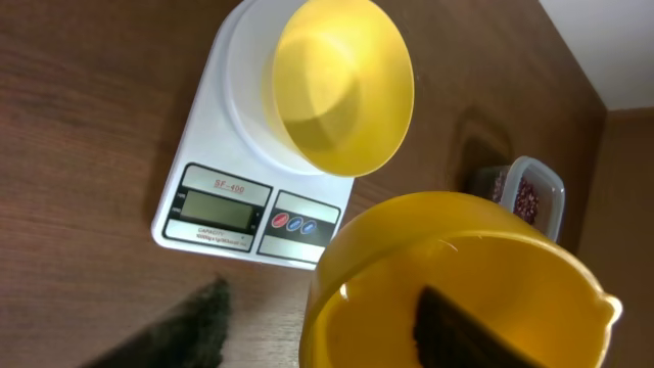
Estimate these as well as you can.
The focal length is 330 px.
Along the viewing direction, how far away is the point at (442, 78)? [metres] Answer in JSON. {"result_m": 0.409}
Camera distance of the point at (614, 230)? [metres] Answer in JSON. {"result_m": 0.716}
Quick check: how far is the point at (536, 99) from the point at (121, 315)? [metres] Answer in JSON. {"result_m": 0.649}
